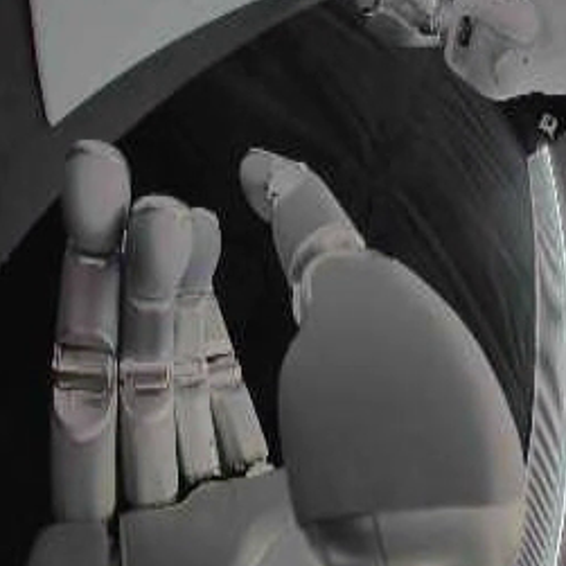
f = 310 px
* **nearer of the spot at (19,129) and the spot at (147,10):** spot at (19,129)
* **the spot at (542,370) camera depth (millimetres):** 1159
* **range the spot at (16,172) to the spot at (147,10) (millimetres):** 115
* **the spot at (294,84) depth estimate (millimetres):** 932
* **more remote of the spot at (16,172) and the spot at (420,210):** spot at (420,210)
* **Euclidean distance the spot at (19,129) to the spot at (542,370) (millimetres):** 1806
